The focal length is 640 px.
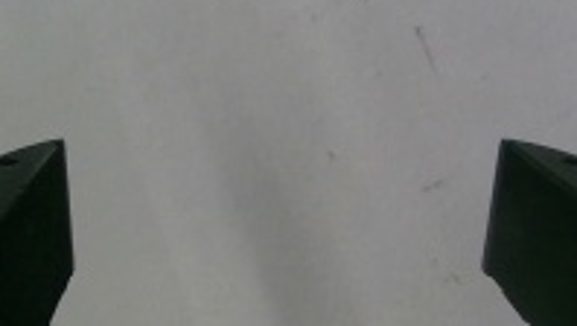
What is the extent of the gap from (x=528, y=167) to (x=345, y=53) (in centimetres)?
9.5

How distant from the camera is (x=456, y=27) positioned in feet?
0.603

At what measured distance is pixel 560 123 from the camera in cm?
18.5

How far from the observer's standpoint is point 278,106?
0.602 feet

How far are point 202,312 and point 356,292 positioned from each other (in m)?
0.045

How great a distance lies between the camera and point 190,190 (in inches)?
7.23

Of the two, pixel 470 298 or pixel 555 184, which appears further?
pixel 470 298

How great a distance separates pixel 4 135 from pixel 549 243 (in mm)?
152

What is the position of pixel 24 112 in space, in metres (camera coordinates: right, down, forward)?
(-0.079, -0.015, 0.182)

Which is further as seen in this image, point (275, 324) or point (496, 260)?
point (275, 324)

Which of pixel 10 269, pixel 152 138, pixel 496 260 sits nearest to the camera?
pixel 10 269

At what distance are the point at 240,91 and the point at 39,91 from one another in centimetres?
6.0

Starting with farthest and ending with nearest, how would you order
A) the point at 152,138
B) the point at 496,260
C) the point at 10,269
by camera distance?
the point at 152,138 > the point at 496,260 > the point at 10,269

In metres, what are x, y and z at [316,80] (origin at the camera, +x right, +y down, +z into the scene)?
(0.008, -0.024, 0.183)

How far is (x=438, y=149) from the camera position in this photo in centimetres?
18.5

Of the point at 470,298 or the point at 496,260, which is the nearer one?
the point at 496,260

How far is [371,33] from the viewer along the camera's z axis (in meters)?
0.183

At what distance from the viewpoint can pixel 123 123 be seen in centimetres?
18.3

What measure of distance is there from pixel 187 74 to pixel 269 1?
0.032 metres

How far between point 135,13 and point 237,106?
4.1 centimetres

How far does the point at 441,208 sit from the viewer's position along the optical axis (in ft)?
0.608

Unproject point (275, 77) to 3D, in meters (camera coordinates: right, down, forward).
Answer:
(-0.004, -0.025, 0.183)

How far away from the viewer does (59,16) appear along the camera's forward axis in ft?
0.594
